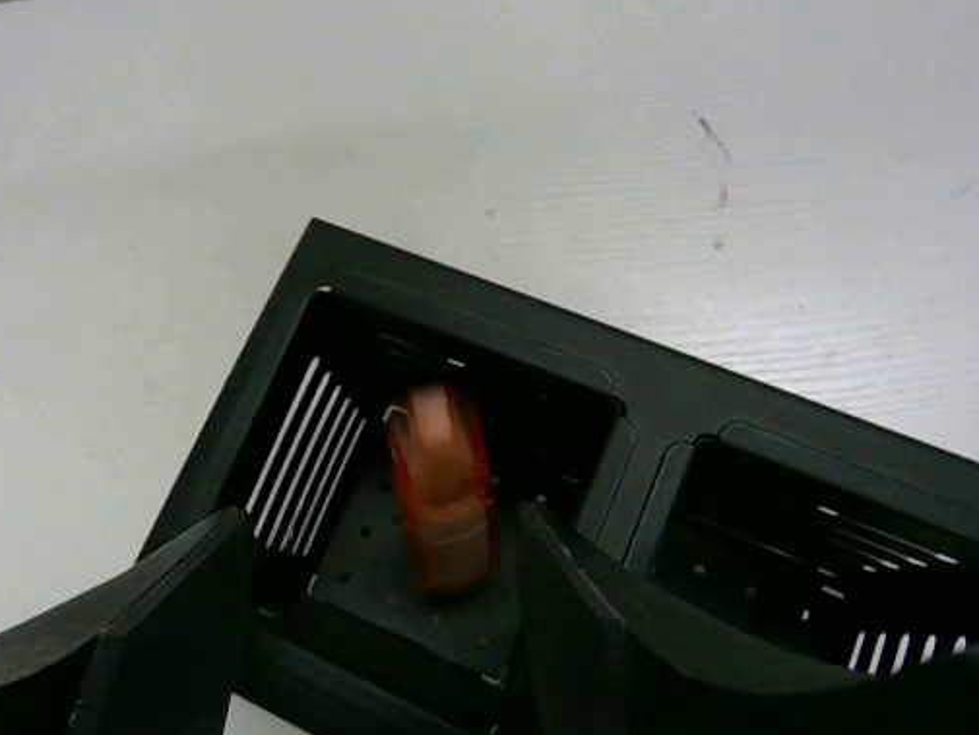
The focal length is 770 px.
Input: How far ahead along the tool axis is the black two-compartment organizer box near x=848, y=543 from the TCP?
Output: 0.016 m
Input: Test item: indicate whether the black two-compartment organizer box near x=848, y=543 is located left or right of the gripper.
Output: Right
